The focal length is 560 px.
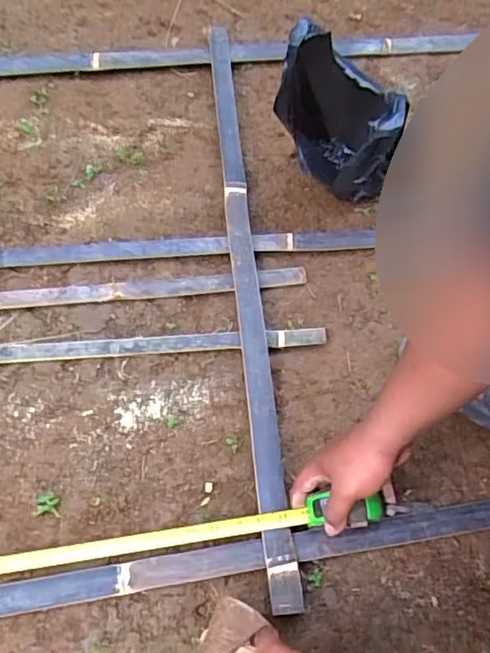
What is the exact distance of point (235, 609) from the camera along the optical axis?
510 millimetres

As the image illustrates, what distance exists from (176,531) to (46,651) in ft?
0.57

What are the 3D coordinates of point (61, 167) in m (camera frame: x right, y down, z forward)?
(-0.279, -0.241, 0.876)

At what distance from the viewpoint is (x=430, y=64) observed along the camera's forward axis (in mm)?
989

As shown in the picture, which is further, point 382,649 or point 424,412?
point 382,649

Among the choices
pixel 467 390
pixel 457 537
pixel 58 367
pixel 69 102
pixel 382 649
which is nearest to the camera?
pixel 467 390

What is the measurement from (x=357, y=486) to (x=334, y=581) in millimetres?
157

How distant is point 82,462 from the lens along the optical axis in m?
0.66

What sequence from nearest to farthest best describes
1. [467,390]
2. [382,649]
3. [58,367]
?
[467,390] < [382,649] < [58,367]

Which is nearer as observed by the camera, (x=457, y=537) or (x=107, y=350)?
(x=457, y=537)

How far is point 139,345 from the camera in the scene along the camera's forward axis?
0.72m

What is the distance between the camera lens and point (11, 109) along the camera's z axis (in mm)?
916

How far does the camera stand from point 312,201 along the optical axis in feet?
2.79

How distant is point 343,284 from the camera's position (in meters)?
0.79

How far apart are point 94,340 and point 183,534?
0.27 meters

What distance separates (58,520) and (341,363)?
393 mm

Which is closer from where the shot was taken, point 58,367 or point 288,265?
point 58,367

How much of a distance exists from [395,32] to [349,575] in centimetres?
92.3

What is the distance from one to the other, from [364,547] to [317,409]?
0.17m

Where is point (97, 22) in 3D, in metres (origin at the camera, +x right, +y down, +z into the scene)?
(-0.257, -0.528, 1.012)

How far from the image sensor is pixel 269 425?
660 mm

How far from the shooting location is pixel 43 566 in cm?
58.8

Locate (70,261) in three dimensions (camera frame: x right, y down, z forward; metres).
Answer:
(-0.235, -0.086, 0.770)
